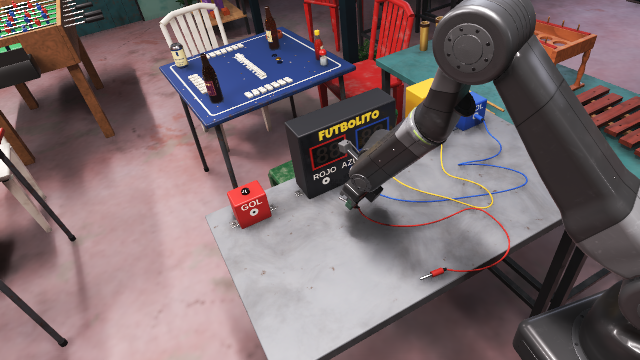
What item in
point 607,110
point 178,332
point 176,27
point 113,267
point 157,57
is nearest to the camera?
point 607,110

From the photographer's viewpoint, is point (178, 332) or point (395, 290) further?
point (178, 332)

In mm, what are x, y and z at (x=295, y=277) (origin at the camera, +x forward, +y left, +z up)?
(964, 58, -231)

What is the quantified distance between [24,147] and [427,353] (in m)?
3.02

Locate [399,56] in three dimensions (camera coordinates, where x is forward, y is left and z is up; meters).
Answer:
(1.938, -0.380, 0.590)

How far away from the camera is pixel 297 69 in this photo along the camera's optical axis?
2.00 m

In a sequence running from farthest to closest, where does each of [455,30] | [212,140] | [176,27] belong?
[212,140]
[176,27]
[455,30]

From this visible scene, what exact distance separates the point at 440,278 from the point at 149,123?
2949 millimetres

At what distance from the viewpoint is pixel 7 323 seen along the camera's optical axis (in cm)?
195.3

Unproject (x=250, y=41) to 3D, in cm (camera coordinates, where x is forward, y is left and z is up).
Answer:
(235.9, 40.4, 80.5)

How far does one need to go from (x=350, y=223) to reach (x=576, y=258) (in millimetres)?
826

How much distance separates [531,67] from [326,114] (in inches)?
25.48

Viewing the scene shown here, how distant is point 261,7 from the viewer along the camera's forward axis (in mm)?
5216

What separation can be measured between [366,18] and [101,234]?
3486mm

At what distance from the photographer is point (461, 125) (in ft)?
4.32

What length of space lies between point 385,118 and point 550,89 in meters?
0.65

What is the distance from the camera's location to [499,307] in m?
1.73

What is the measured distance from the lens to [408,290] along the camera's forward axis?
0.90 m

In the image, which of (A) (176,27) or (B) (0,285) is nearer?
(B) (0,285)

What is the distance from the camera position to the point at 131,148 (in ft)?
9.89

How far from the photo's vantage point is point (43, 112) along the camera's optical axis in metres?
3.64

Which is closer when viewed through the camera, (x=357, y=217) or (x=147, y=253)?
(x=357, y=217)

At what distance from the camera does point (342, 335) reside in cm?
84.0
